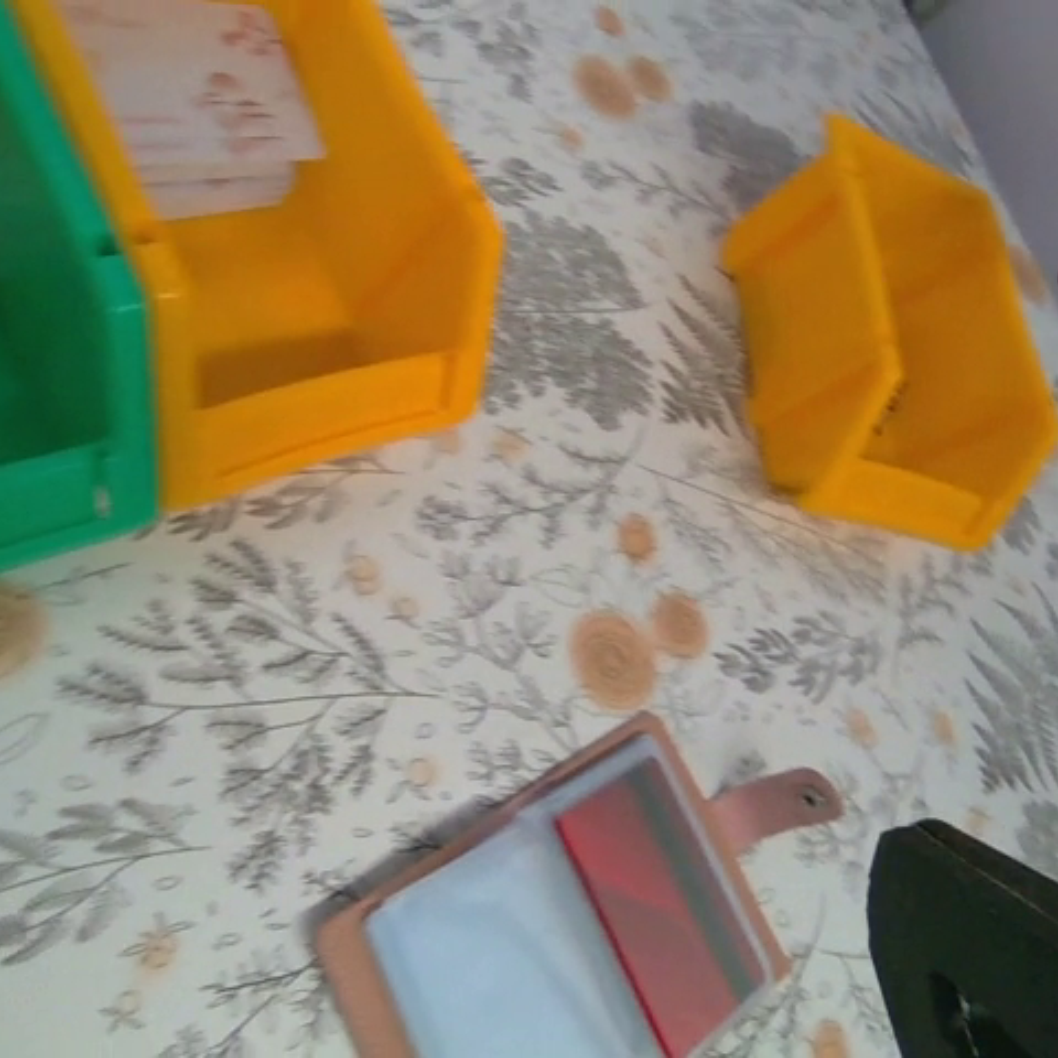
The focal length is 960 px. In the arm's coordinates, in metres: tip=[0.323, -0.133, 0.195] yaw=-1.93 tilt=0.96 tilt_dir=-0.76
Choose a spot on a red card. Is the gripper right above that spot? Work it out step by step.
Red card: at (662, 893)
Spot straight below the gripper: (83, 917)
Error right in the image ~ 0.188 m
Error up in the image ~ 0.008 m
Image right, in the arm's axes = (cos(yaw), sin(yaw)) = (cos(-1.93), sin(-1.93)) = (-0.352, -0.936)
Image up, in the arm's axes = (-sin(yaw), cos(yaw)) = (0.936, -0.352)
Move = error right * image right + error up * image up = 0.188 * (-0.352, -0.936) + 0.008 * (0.936, -0.352) = (-0.059, -0.179) m
New position = tip + move = (0.323, -0.133) + (-0.059, -0.179) = (0.264, -0.312) m
Length of the move = sqrt((-0.059)**2 + (-0.179)**2) = 0.188 m
Lined up (within 0.02 m)? 0.188 >= 0.02, so no
